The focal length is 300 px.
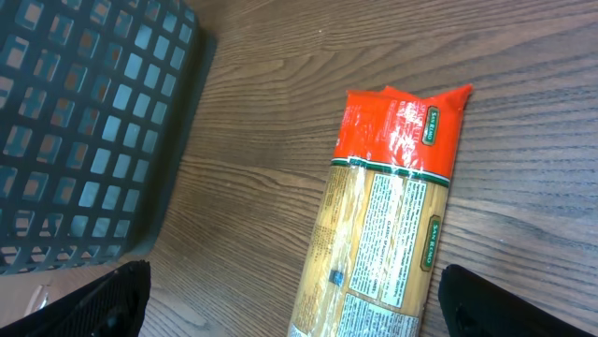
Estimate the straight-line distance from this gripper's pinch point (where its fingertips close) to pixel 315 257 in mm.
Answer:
123

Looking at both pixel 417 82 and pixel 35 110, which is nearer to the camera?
pixel 417 82

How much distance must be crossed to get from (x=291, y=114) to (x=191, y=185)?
0.543 ft

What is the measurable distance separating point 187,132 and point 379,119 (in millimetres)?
295

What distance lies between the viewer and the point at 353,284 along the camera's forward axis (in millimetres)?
189

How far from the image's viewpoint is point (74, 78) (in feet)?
0.96

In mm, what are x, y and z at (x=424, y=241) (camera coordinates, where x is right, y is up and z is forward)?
(76, -44, 179)

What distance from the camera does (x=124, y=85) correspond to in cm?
33.0

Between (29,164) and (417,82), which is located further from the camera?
(29,164)

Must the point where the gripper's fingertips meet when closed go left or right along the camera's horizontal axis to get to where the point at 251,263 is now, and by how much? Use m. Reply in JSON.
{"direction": "left", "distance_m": 0.042}

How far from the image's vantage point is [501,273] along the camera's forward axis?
0.564 feet

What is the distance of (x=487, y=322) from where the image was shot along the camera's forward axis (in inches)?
2.86

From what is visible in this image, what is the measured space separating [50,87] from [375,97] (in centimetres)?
29.1

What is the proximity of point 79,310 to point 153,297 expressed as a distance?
1.160 feet

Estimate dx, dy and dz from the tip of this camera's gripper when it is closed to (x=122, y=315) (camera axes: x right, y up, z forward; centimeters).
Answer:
(-4.7, -0.6, -1.3)

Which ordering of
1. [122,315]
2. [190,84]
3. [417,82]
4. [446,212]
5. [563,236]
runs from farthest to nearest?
1. [190,84]
2. [417,82]
3. [446,212]
4. [563,236]
5. [122,315]

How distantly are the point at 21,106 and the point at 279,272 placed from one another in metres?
0.27

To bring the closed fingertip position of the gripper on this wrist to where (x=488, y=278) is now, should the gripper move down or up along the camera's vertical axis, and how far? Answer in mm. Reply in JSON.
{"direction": "down", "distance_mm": 30}

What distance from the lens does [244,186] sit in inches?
12.63

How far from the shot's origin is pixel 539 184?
17.2 centimetres

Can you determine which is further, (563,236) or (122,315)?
(563,236)

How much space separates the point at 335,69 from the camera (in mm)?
287

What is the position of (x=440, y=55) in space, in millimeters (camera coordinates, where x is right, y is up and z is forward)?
(109, 84, 228)

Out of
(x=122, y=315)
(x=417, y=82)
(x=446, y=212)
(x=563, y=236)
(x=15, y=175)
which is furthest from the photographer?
(x=15, y=175)

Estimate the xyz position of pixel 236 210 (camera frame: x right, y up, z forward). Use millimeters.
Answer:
(-62, -45, 319)

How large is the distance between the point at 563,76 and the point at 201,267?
0.34 m

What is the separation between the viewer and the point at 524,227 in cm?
17.1
